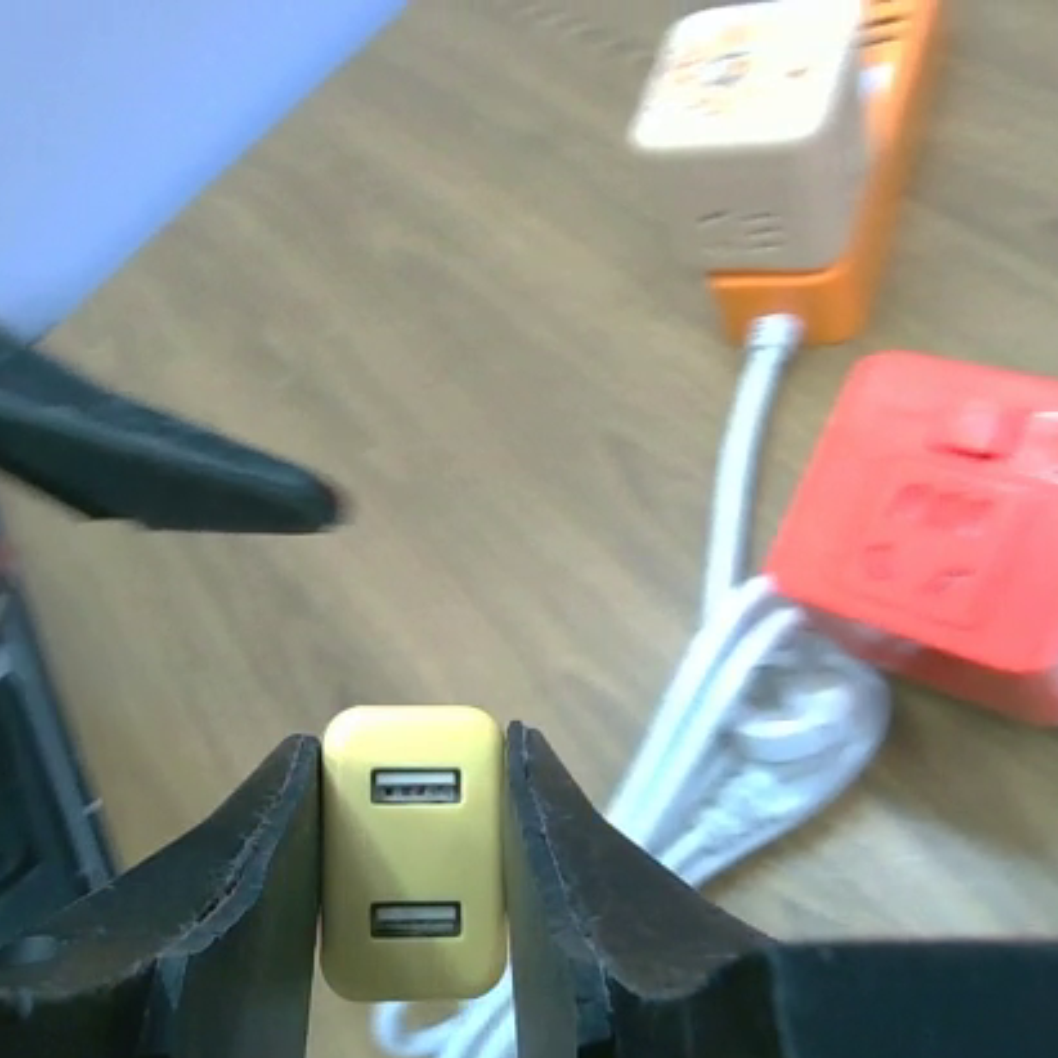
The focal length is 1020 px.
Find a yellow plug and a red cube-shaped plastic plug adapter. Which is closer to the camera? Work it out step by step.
Yellow plug: at (410, 773), depth ≈ 14.0 cm
Red cube-shaped plastic plug adapter: at (958, 539), depth ≈ 20.2 cm
Comparison: 14.0 < 20.2
Answer: yellow plug
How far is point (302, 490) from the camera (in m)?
0.170
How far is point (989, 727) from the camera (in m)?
0.268
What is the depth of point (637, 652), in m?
0.327
